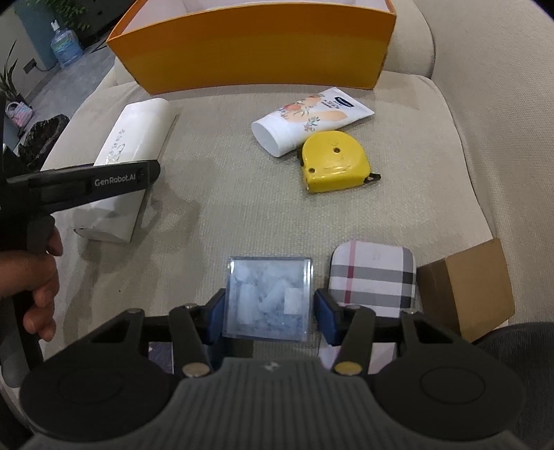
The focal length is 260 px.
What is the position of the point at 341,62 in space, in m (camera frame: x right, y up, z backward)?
(0.070, 0.180, -0.220)

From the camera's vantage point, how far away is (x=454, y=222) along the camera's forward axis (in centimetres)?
19.3

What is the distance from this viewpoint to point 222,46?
0.209m

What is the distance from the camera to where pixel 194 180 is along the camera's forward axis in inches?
8.62

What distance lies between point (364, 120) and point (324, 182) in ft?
0.335

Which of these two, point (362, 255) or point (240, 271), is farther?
point (362, 255)

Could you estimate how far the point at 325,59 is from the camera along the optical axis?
8.62 inches

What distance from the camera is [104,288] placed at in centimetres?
18.9

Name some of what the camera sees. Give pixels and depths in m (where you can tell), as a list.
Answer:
- brown cardboard box [467, 287]: 0.124 m
- plaid case [374, 277]: 0.157 m
- clear plastic box [268, 298]
- yellow tape measure [334, 161]: 0.190 m
- white cream tube [312, 119]: 0.201 m

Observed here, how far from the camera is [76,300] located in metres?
0.187

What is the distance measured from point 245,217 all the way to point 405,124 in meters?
0.197

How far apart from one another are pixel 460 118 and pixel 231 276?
0.341m

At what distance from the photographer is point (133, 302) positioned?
183 mm

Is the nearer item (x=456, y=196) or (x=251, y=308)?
(x=251, y=308)

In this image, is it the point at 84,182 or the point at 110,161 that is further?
the point at 110,161

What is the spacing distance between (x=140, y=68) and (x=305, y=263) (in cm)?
29.6

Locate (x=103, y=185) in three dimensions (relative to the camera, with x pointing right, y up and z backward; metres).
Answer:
(-0.108, 0.031, -0.136)

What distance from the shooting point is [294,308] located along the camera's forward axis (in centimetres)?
11.6
